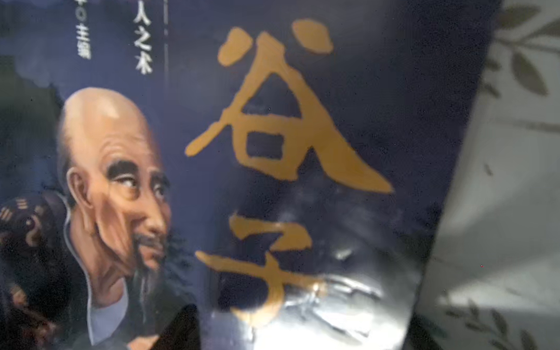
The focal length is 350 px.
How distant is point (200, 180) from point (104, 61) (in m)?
0.036

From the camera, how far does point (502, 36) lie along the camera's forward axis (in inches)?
2.38

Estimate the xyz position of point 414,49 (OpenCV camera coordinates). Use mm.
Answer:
(24, -21, 59)

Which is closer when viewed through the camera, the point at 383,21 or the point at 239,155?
the point at 383,21

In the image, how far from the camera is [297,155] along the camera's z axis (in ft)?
0.244

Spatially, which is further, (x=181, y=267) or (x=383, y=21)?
(x=181, y=267)

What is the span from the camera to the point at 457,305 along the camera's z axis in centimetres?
8.5

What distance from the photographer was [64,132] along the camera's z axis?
9.9 centimetres

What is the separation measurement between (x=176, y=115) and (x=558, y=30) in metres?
0.078

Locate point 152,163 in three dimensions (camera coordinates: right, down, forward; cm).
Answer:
(-3.2, -0.3, 9.1)

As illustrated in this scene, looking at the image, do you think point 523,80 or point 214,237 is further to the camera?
point 214,237

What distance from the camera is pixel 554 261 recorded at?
7.1 centimetres

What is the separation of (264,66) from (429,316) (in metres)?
0.070

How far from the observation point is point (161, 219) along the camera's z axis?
0.316ft

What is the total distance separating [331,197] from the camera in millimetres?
75

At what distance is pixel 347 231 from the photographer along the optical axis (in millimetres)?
77

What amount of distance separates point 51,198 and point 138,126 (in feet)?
0.145

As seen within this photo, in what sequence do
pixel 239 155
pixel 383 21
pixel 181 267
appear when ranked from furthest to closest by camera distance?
1. pixel 181 267
2. pixel 239 155
3. pixel 383 21

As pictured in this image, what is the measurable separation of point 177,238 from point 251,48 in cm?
5.2

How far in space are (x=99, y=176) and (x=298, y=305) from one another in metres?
0.062

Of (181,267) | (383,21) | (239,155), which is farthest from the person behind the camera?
(181,267)

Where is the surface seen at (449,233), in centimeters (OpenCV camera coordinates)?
(3.9, 1.2, 8.0)

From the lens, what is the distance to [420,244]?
0.073 meters
